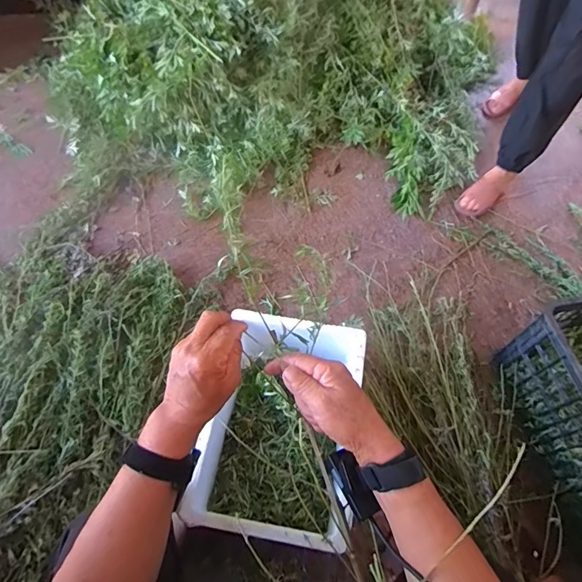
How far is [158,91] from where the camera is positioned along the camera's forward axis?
1307 mm

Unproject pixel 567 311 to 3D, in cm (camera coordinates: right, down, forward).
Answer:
(58.9, 4.4, 88.3)

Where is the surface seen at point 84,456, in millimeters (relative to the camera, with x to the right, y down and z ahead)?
(-408, 327, 821)

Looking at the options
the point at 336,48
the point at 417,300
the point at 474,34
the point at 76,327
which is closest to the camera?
the point at 76,327

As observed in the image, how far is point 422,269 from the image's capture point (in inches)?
46.64

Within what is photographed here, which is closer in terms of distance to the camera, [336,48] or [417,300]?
[417,300]

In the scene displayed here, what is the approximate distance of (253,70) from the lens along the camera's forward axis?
4.680 feet

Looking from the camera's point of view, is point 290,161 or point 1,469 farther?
point 290,161

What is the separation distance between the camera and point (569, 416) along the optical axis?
2.725 ft

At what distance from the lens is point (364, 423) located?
39.1 cm

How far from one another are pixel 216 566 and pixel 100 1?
5.999 ft

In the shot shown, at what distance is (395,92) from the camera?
1410 mm

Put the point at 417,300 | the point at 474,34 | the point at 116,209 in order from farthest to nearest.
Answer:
the point at 474,34, the point at 116,209, the point at 417,300

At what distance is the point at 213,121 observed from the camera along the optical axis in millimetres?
1397

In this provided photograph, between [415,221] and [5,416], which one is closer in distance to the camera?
[5,416]

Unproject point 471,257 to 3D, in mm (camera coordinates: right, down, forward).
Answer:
(525, -99, 1213)

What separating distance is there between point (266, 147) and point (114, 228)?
1.742ft

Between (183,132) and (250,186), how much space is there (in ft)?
0.965

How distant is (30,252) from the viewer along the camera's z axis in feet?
3.826

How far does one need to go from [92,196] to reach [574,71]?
135.6cm

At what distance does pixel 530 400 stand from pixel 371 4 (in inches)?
56.47

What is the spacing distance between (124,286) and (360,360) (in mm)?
642

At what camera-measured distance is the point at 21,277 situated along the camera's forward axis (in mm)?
1111
